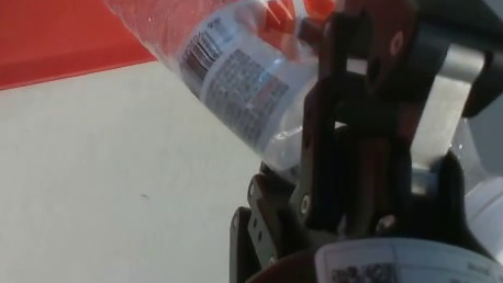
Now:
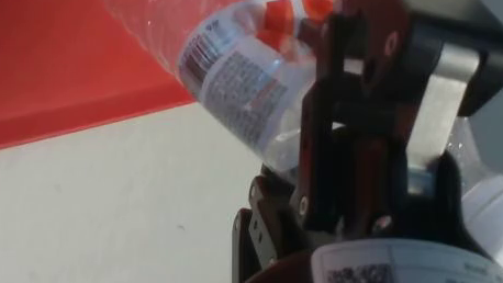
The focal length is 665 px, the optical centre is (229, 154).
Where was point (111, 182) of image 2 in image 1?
[75, 140]
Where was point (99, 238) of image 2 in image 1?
[64, 198]
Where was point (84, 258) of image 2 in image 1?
[49, 218]
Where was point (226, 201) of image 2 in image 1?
[192, 171]
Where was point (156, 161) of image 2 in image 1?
[120, 122]
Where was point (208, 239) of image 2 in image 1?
[174, 211]
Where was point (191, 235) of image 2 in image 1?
[157, 204]
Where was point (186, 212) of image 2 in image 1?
[151, 179]
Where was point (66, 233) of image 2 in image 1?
[31, 189]
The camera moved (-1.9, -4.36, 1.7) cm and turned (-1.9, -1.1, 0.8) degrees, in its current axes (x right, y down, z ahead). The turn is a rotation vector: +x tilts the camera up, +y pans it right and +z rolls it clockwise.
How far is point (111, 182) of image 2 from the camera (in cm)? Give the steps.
Same point in image 1: (75, 140)
Lens distortion: small
Corrected for the turn = (75, 140) rotated by (1.9, 1.1, -0.8) degrees = (88, 120)
Parallax in y = 120 - 182 = -62 px
Pixels from centre = 120 - 154 = -34 px
Depth = (focal length · move down - pixels from centre · move ahead) / parallax = (665 · (-4.36) - (-34) · 1.7) / (-62) = (-2899.4 - (-57.8)) / (-62) = -2841.6 / (-62) = 45.8 cm
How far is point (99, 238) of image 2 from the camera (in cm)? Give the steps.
Same point in image 1: (64, 198)
Lens distortion: small
Corrected for the turn = (64, 198) rotated by (1.9, 1.1, -0.8) degrees = (78, 178)
Parallax in y = 178 - 238 = -60 px
Pixels from centre = 178 - 154 = 24 px
Depth = (focal length · move down - pixels from centre · move ahead) / parallax = (665 · (-4.36) - 24 · 1.7) / (-60) = (-2899.4 - 40.8) / (-60) = -2940.2 / (-60) = 49.0 cm
